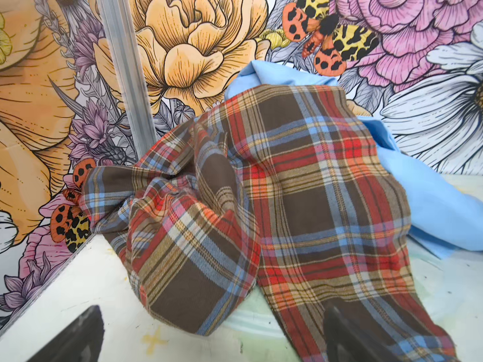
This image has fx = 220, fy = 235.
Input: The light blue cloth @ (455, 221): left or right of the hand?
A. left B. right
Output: B
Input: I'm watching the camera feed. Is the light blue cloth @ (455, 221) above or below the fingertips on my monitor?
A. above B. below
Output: A
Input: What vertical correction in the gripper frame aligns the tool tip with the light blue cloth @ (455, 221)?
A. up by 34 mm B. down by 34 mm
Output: B
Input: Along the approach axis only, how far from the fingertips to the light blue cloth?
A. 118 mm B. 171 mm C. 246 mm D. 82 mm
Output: A
